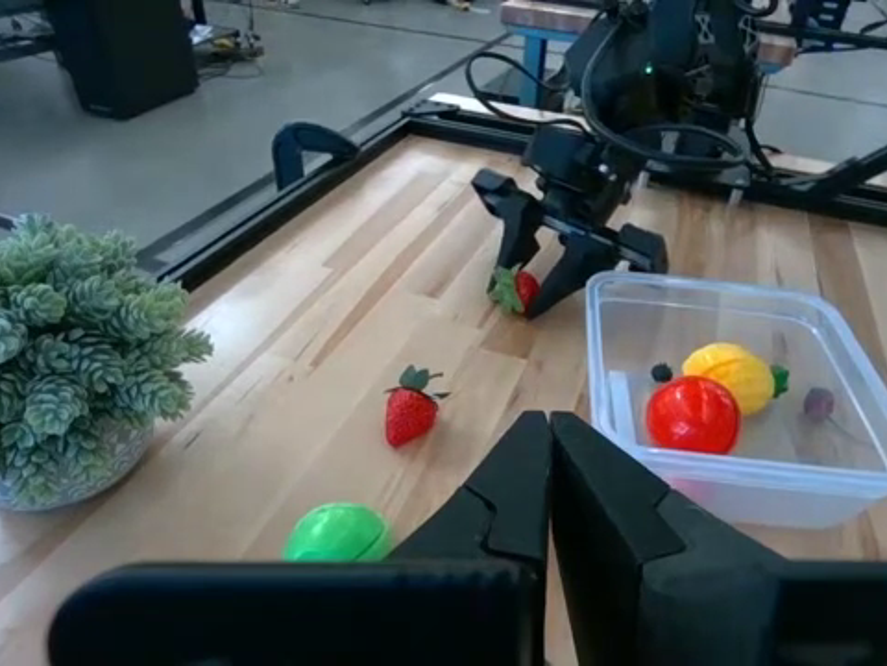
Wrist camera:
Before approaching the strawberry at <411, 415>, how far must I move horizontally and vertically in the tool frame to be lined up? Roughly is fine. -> The gripper should go 7 cm left and 11 cm down.
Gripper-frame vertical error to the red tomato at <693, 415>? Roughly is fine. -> Move the gripper 10 cm down.
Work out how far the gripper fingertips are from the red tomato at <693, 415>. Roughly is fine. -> Looks like 26 cm.
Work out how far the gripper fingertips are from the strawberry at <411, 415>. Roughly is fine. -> Looks like 27 cm.
